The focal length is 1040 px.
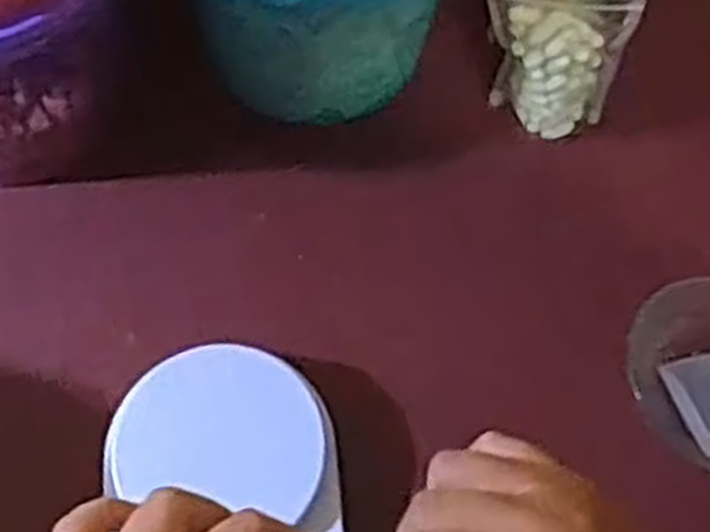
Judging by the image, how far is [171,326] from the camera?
0.90 metres

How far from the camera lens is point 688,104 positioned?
2.988ft

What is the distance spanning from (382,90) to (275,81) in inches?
3.05

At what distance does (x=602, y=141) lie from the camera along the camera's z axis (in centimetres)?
77.2

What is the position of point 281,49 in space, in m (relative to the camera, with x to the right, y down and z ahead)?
(-0.050, -0.146, 0.688)

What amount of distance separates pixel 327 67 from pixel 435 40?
12.2 centimetres

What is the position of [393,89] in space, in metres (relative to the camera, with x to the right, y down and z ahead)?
(0.027, -0.128, 0.741)

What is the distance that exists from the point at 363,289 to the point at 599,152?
0.764 ft

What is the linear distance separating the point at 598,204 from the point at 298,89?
24.4 cm

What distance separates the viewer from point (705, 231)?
0.75 m

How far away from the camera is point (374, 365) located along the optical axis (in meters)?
0.90

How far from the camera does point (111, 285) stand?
880 millimetres

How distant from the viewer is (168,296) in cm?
89.2

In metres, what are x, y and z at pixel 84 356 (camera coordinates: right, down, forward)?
(-0.224, 0.071, 0.873)

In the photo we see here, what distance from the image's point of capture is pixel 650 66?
0.93 m

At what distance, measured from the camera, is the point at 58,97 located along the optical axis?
679 mm
